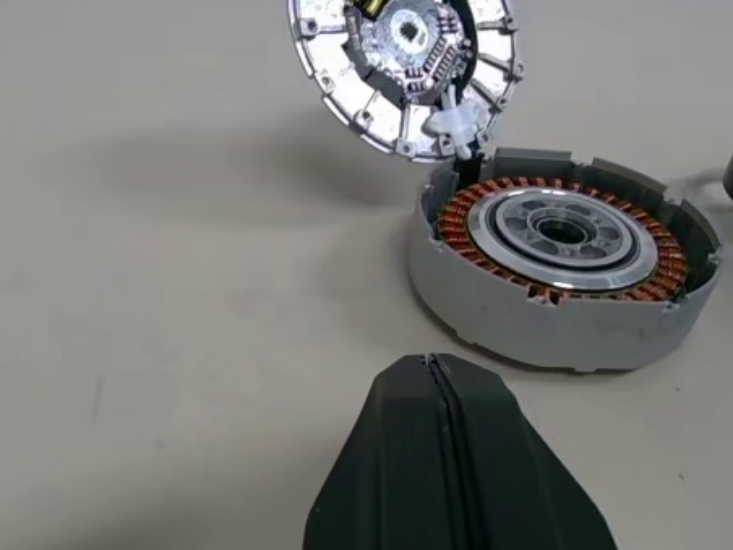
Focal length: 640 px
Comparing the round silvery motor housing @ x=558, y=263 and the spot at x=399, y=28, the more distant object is the spot at x=399, y=28.
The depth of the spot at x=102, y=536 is 126 millimeters.
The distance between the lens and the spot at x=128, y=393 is 157 millimeters.
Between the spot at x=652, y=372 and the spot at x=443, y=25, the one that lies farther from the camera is the spot at x=443, y=25.
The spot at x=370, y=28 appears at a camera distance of 216 millimeters.
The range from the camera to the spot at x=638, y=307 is 164 millimeters.
